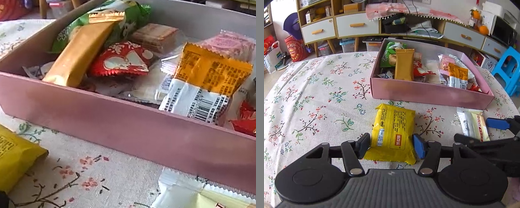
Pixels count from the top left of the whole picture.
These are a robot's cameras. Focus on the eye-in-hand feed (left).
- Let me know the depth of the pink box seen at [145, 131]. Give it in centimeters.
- About 17.4 centimeters
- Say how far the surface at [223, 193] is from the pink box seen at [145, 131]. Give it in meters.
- About 0.058 meters
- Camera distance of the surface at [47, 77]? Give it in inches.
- About 9.1 inches
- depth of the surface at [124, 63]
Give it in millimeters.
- About 234 millimeters
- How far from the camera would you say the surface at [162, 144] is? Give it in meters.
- About 0.174 meters
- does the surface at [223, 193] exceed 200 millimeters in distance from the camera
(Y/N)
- N
